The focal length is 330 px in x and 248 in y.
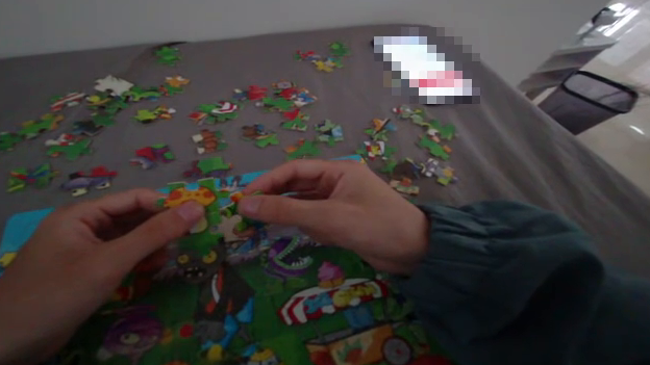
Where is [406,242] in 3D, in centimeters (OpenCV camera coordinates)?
(4.4, 4.2, 20.7)

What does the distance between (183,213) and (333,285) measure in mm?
137

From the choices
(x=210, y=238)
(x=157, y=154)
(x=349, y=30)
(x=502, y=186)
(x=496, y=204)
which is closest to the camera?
(x=210, y=238)

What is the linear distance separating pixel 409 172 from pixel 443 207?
11.8cm

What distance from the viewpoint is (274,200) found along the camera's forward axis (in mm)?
209

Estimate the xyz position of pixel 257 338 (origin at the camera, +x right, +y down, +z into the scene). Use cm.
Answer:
(-4.5, 12.8, 25.4)

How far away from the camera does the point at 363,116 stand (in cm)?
36.2

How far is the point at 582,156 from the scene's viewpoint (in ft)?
1.254

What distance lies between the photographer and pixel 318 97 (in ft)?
1.202

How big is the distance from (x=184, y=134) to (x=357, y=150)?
17.6 centimetres

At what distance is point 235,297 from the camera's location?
26.1 cm

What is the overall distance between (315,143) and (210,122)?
0.111 meters

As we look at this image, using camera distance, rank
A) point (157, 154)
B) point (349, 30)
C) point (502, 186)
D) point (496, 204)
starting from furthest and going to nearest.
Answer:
point (349, 30) > point (502, 186) > point (157, 154) > point (496, 204)

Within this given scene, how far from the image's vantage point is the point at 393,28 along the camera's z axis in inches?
17.41

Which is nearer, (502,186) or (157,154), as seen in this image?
(157,154)

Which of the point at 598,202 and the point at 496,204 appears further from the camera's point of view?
the point at 598,202

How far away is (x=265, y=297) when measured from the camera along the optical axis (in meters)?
0.264

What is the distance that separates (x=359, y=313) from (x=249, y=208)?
0.433 ft

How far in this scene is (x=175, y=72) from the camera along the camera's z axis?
35.3 centimetres

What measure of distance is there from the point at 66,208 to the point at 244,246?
0.425ft

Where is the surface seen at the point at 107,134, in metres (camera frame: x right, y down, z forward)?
(-0.207, -0.057, 0.299)

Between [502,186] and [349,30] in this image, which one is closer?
[502,186]

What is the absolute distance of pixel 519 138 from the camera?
382mm
